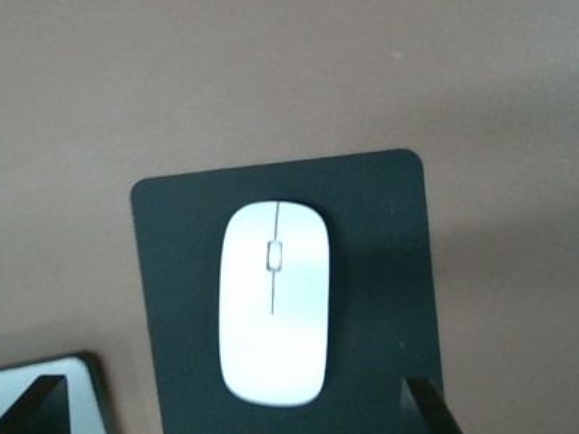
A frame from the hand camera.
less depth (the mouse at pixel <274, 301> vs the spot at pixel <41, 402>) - the spot at pixel <41, 402>
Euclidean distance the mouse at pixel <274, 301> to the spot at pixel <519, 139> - 153 mm
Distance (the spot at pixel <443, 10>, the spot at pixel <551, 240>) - 133 mm
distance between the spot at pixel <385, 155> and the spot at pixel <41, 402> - 216 mm
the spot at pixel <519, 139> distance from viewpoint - 297 mm
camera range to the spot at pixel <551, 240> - 302 mm
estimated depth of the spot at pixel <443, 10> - 292 mm
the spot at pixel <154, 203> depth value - 319 mm
